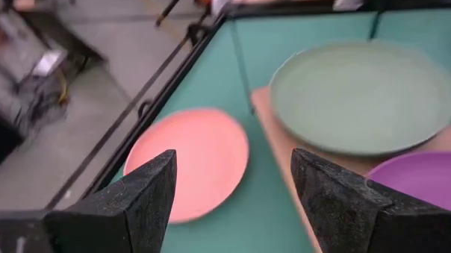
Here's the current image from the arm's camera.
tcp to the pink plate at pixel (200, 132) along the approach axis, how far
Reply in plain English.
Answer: The approach-axis offset between the TCP and the pink plate is 28.0 centimeters.
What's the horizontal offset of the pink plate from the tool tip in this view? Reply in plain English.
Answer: Laterally, the pink plate lies away from the gripper tips by 3.5 centimeters left.
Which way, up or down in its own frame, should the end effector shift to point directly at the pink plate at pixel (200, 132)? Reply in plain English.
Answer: To aim directly at the pink plate at pixel (200, 132), the end effector must shift, in its own frame, down.
